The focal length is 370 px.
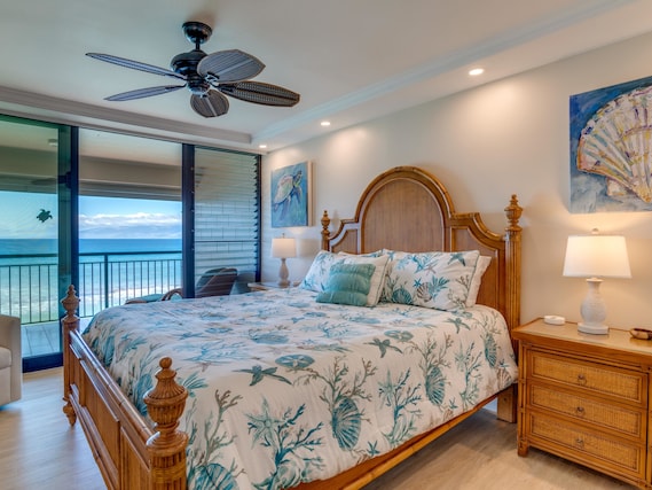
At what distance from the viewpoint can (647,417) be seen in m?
1.87

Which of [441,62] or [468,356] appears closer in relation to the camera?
[468,356]

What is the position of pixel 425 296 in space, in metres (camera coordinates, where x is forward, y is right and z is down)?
(2.67, 0.70, 0.37)

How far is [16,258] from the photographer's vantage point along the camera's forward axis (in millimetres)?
3608

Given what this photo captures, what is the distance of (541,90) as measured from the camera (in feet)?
8.66

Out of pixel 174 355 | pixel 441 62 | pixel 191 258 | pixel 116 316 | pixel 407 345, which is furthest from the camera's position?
pixel 191 258

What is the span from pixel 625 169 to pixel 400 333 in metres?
1.69

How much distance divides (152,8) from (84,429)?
2418 mm

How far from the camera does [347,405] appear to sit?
155cm

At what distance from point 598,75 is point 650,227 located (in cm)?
100

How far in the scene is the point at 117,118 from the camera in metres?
3.69

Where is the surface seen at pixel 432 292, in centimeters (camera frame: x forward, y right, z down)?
(265, 75, 33)

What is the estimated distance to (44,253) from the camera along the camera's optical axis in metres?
3.69

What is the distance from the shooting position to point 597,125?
7.82 ft

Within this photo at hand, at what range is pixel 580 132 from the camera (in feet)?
8.02

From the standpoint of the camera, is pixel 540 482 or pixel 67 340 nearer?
pixel 540 482

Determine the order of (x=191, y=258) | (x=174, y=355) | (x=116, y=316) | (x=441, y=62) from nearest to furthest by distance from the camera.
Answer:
(x=174, y=355)
(x=116, y=316)
(x=441, y=62)
(x=191, y=258)

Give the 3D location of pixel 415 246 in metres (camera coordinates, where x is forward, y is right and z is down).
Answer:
(3.28, 0.78, 0.01)

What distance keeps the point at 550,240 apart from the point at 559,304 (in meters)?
0.43

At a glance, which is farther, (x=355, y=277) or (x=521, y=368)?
(x=355, y=277)

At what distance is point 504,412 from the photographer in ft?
8.93

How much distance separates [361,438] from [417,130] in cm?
266

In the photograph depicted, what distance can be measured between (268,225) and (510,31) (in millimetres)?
3541
